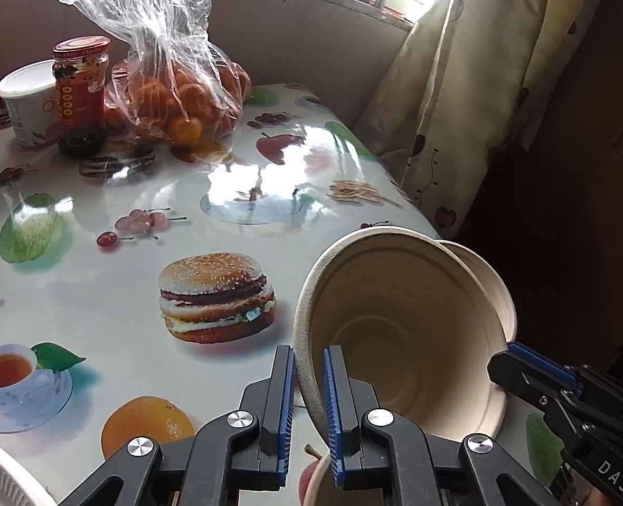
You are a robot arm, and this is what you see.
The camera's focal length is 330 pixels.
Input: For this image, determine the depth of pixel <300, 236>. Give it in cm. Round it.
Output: 33 cm
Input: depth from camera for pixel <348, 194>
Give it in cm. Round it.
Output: 40 cm
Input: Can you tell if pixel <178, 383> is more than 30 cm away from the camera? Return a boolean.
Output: false
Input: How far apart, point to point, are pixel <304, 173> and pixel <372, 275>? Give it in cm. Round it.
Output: 26 cm
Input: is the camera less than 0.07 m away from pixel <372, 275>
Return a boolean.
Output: false
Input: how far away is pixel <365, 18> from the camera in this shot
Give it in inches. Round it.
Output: 22 in
